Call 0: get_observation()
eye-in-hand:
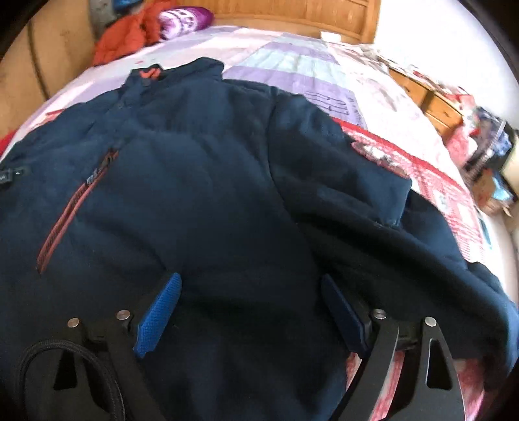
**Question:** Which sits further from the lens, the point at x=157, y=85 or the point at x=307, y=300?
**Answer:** The point at x=157, y=85

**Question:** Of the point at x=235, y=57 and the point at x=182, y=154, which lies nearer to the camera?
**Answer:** The point at x=182, y=154

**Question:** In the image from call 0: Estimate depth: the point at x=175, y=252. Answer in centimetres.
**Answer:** 11.4 cm

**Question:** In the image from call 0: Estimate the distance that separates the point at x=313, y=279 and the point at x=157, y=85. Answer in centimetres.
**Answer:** 32.3 cm

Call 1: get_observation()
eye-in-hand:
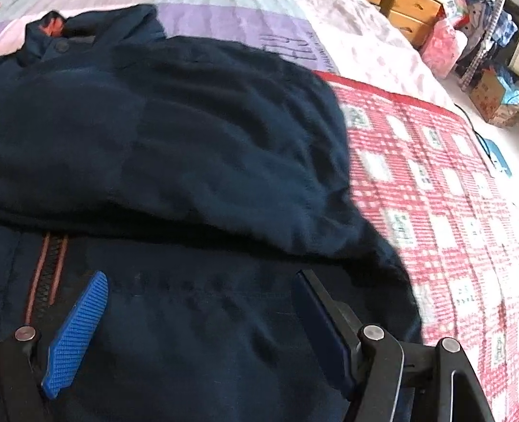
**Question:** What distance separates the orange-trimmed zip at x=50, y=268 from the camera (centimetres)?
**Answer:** 15.3 cm

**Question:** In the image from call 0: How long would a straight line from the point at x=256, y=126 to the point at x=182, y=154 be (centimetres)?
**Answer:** 6.8 cm

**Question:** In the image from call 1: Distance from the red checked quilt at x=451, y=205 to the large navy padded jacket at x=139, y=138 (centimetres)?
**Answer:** 36.4 cm

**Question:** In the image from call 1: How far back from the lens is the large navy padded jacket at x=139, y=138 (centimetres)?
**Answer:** 16.7 cm

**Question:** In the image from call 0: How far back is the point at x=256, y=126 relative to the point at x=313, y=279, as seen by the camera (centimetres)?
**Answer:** 5.3 cm

